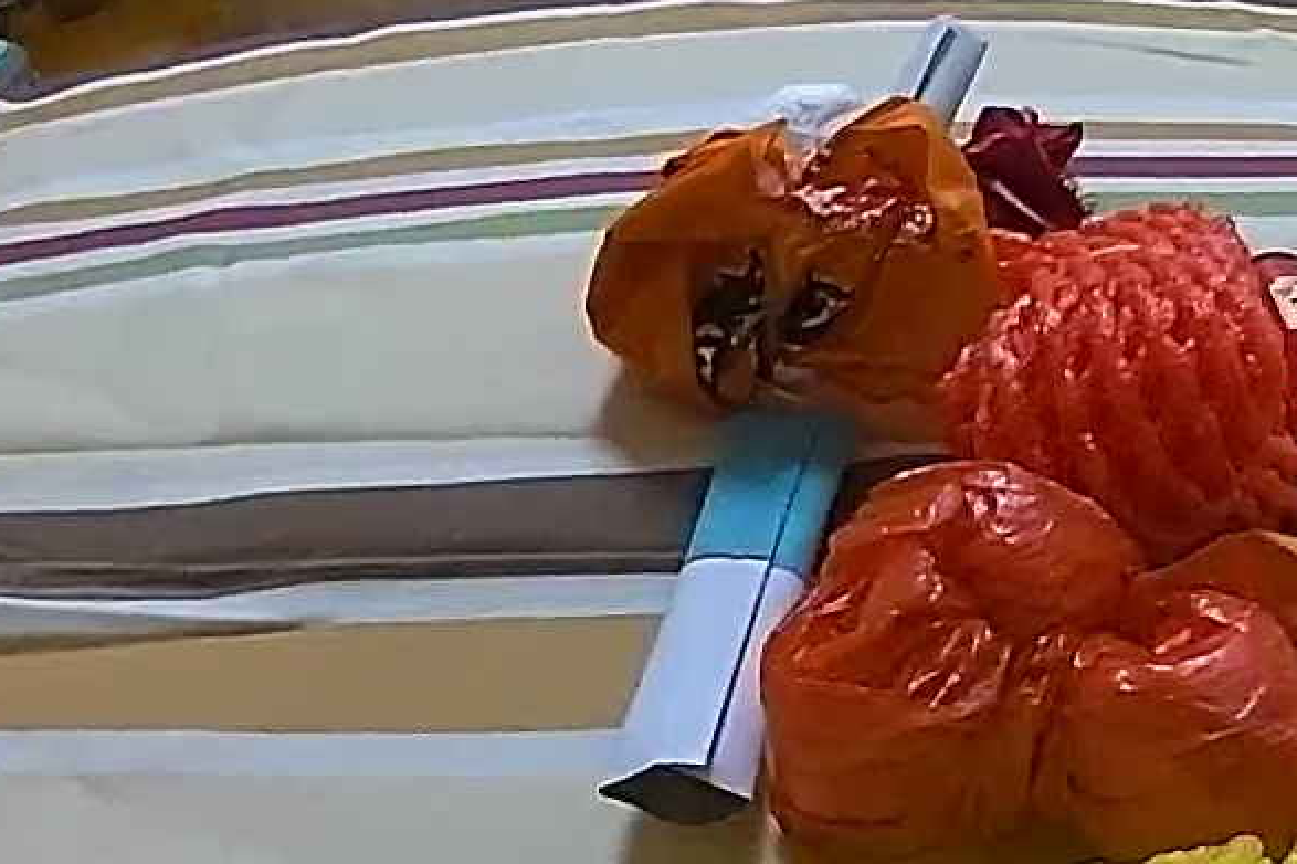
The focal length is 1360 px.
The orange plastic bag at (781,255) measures 46 mm across.
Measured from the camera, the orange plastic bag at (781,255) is 223 mm away.
